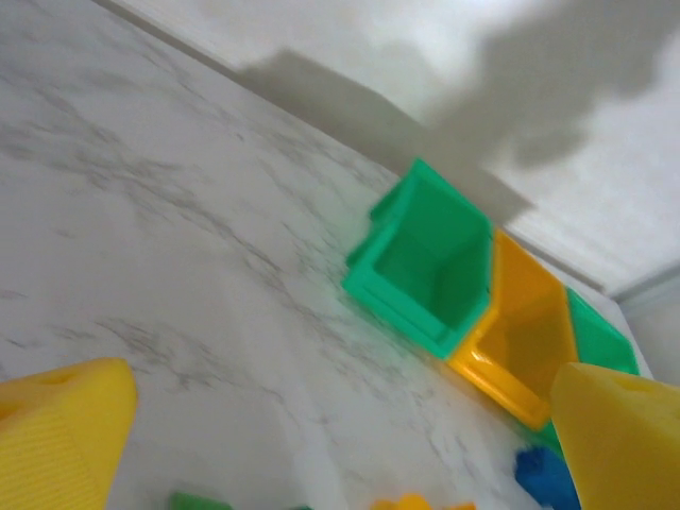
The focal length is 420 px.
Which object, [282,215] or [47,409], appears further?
[282,215]

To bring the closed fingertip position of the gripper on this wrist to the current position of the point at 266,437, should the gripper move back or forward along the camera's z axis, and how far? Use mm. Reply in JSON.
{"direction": "forward", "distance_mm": 181}

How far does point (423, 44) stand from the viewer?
0.467 metres

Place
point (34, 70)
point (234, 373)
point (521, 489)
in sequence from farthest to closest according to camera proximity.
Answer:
point (521, 489)
point (34, 70)
point (234, 373)

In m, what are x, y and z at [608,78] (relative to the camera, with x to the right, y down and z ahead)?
(0.324, -0.210, 0.494)

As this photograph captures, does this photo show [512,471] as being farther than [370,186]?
No

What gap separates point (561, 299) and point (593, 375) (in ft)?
1.448

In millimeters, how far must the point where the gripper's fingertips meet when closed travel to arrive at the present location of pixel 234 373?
214

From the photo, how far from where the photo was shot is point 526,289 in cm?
50.7

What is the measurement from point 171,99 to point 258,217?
0.149 meters

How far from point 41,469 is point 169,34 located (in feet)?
1.661

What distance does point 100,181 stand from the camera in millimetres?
310

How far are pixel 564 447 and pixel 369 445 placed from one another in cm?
25.0

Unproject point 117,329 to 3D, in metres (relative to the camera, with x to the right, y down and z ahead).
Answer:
(-0.139, 0.048, 0.260)

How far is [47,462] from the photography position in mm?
69

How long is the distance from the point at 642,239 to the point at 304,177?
2.053 feet

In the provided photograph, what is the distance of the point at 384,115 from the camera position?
53.7cm

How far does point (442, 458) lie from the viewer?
350 millimetres

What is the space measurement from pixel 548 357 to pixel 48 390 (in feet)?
1.482

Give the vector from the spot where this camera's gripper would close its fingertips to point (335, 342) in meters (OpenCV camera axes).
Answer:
(-0.004, 0.046, 0.259)

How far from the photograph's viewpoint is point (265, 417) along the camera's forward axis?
284 mm

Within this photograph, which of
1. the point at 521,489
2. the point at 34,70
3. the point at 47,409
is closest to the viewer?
the point at 47,409

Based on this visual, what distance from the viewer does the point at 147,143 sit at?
1.170ft

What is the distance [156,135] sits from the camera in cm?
36.8

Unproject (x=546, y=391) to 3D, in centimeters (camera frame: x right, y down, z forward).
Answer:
(20.1, 13.4, 39.9)

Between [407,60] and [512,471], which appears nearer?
[512,471]

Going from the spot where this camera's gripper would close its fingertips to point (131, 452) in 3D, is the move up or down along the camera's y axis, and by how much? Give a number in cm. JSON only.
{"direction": "down", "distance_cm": 8.0}
